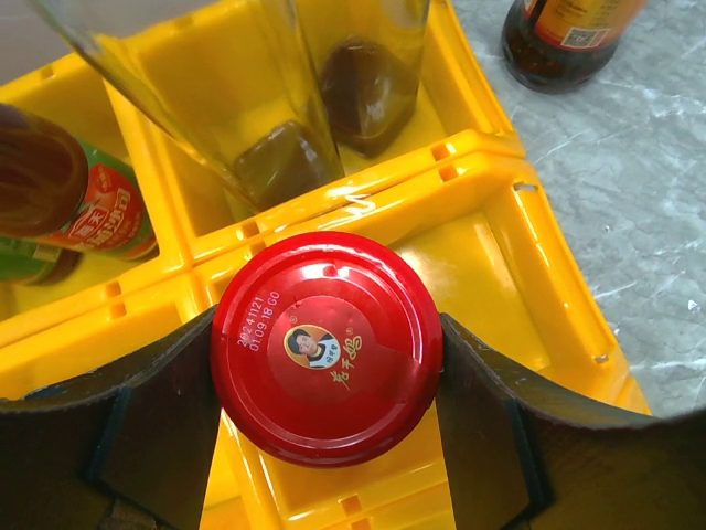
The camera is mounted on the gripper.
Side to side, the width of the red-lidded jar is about 63 millimetres.
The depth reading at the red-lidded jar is 114 millimetres.
